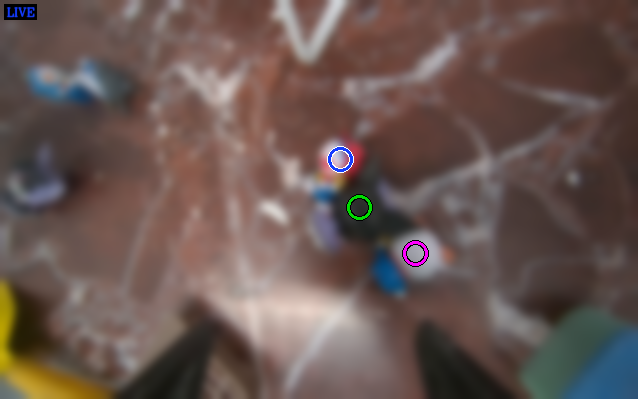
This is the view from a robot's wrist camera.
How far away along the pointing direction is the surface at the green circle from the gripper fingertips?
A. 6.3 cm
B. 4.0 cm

A

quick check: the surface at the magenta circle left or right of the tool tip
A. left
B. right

B

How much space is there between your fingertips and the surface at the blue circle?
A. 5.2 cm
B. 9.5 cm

B

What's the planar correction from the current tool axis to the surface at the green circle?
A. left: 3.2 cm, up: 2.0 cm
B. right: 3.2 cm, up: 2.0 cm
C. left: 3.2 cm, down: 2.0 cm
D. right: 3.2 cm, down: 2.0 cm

B

